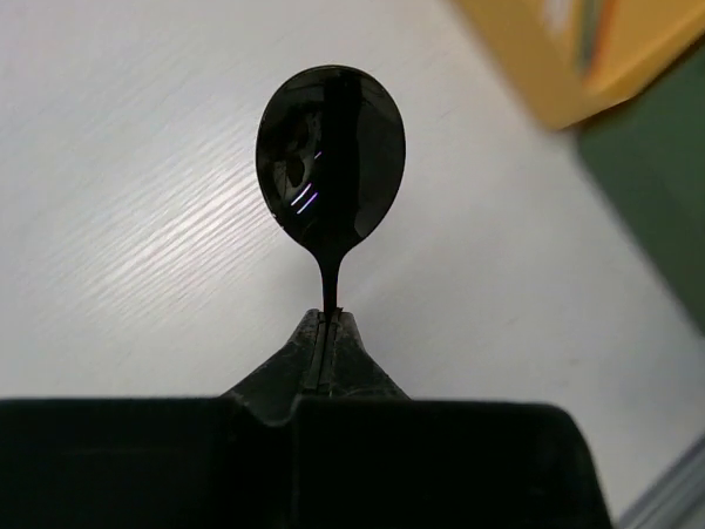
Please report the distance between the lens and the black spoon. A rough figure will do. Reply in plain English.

Around 5 inches.

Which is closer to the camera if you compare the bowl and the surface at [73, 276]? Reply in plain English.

I don't see a bowl.

